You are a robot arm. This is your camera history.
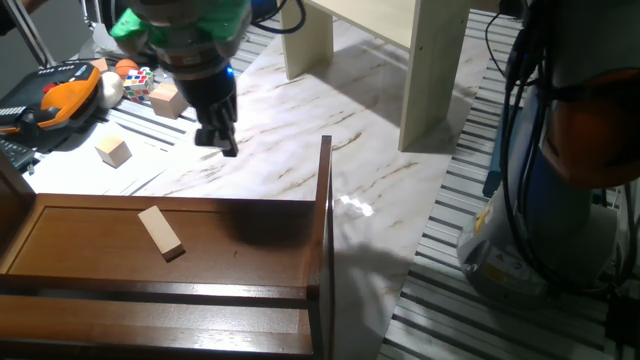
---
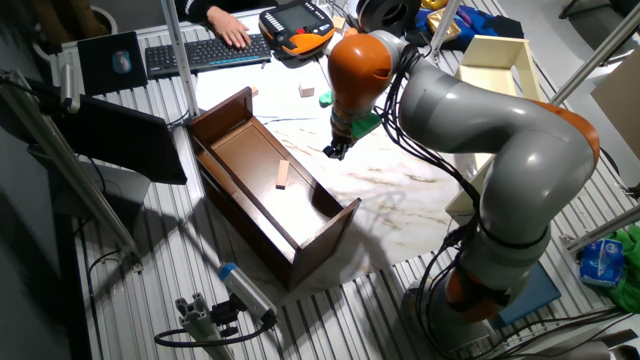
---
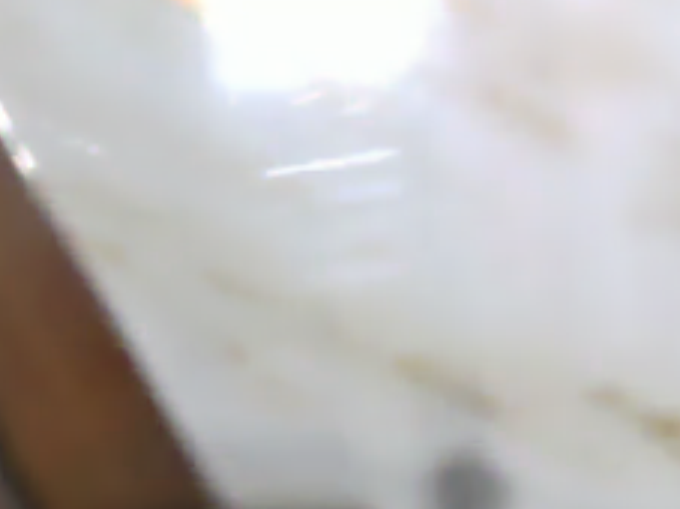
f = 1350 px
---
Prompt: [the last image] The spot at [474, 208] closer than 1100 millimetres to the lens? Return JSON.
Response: {"estimate": true}

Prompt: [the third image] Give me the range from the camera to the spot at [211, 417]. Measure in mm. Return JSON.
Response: {"estimate_mm": 486}

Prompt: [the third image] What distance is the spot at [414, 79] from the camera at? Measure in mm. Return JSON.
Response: {"estimate_mm": 487}

